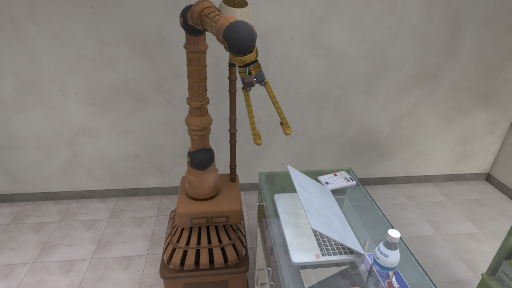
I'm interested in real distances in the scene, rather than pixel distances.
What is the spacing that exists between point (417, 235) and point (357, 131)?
0.990 m

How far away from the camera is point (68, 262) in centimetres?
215.4

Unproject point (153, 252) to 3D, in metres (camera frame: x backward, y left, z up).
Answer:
(-2.255, 0.756, -0.801)

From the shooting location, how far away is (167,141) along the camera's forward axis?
102.75 inches

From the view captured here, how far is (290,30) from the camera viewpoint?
2300 mm

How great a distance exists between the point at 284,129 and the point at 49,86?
6.966ft

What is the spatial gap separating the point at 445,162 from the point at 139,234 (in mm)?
2957

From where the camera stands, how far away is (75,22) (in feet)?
6.907

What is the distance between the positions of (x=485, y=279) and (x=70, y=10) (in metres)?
2.867

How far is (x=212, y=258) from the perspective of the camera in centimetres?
172.9

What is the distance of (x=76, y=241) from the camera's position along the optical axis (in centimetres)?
232.6

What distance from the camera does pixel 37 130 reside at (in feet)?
7.973

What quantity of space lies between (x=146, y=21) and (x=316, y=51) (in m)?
1.278

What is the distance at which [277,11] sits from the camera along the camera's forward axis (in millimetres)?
2226

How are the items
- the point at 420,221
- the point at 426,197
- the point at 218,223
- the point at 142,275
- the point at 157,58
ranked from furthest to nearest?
the point at 426,197, the point at 420,221, the point at 157,58, the point at 142,275, the point at 218,223

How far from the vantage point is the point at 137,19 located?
2142 mm

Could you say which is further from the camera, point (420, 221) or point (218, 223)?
point (420, 221)

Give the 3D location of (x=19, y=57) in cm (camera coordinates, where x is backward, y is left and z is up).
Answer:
(-216.7, 167.7, 61.3)

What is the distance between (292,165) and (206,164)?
4.602 feet

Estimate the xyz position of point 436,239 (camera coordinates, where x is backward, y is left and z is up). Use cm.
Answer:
(-246.1, -145.3, -76.9)

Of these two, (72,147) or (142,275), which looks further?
(72,147)

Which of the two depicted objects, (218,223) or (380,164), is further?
(380,164)

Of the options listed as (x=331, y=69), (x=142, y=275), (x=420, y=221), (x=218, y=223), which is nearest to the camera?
(x=218, y=223)
